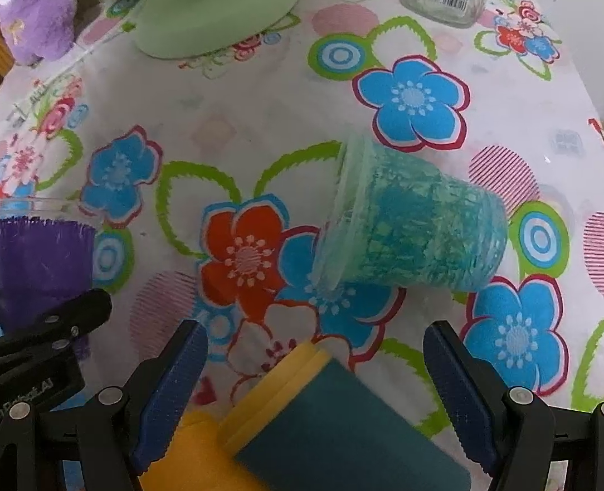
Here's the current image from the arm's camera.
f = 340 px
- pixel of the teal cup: (350, 456)
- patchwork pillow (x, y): not in view
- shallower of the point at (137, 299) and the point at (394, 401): the point at (394, 401)
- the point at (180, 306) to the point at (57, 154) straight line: 20.1 cm
